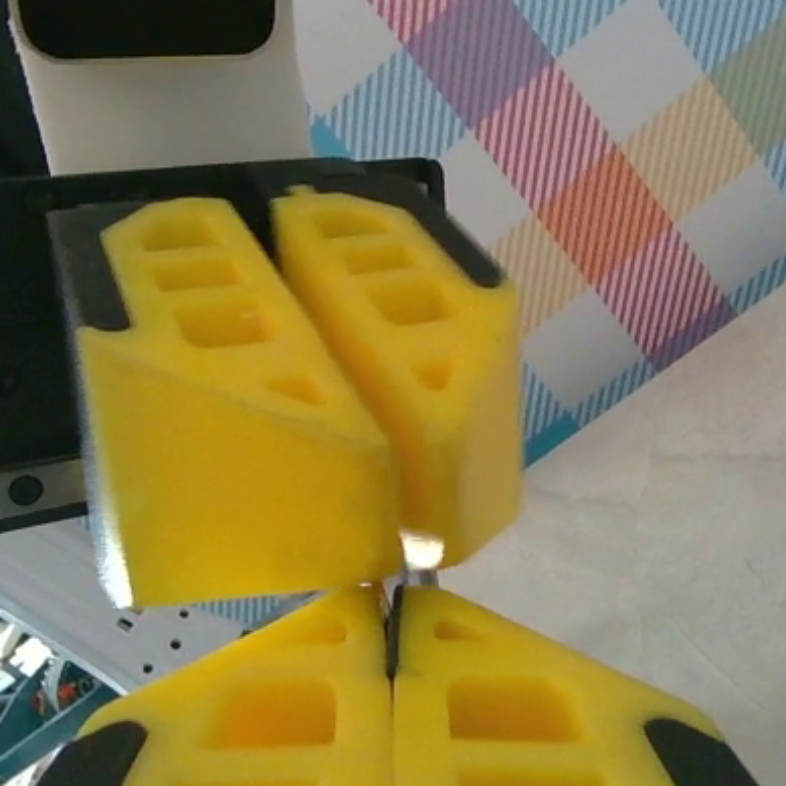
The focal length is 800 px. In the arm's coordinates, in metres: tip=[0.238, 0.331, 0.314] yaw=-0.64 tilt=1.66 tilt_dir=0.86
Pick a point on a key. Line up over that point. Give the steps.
Key: at (423, 548)
Going straight down, the gripper lands at: (391, 633)
Offset right in the image ≈ 0.013 m
Offset up in the image ≈ -0.008 m (measured parallel to the ground, though from here the point appears above the landing spot)
Image right, in the arm's axes = (cos(yaw), sin(yaw)) = (cos(-0.64), sin(-0.64)) = (0.802, -0.597)
Image up, in the arm's axes = (-sin(yaw), cos(yaw)) = (0.597, 0.802)
Move = offset right × image right + offset up × image up = 0.013 × (0.802, -0.597) + (-0.008) × (0.597, 0.802) = (0.006, -0.014) m
Target = tip + move = (0.238, 0.331) + (0.006, -0.014) = (0.244, 0.317) m
Distance to move = √(0.006² + (-0.014)²) = 0.015 m
Lined up before the move (within 0.02 m)? 0.015 < 0.02, so yes
